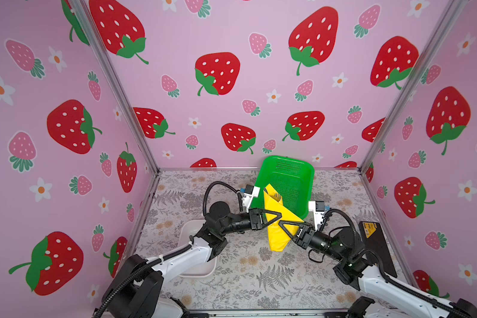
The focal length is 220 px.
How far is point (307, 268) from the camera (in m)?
0.884
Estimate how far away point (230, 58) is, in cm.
85.2
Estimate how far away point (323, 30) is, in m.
0.776
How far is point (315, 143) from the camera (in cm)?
115.2
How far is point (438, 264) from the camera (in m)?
0.704
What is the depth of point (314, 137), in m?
1.126
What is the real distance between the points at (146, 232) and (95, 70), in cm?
66.8
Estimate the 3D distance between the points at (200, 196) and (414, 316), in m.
0.922
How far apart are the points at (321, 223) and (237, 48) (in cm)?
70.6
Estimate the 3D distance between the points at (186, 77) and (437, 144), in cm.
98.5
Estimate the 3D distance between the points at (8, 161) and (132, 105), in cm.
57.2
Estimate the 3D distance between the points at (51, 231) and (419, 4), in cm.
134.4
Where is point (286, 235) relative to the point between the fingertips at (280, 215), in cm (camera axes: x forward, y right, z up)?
-3.1, 1.6, -5.8
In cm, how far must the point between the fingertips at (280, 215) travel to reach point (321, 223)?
12.6
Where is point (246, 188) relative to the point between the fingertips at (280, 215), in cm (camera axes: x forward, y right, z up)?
0.6, -10.9, 8.5
